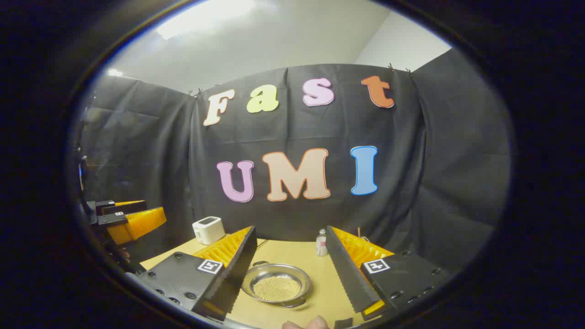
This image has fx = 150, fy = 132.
The small bottle near (321, 243) appears at a camera distance of 0.62 metres.
The estimated depth of point (352, 226) from the camera is 0.77 metres.
The distance from the camera to point (281, 212) comes out to 0.82 metres.
Along the camera's viewing axis, point (201, 211) is 0.91 metres out.
In terms of distance to the camera, between point (380, 163) and point (192, 200) the larger belongs to point (192, 200).
The camera sees point (303, 122) at a depth of 0.80 metres.
The z-distance from the camera to point (343, 182) is 0.77 metres.
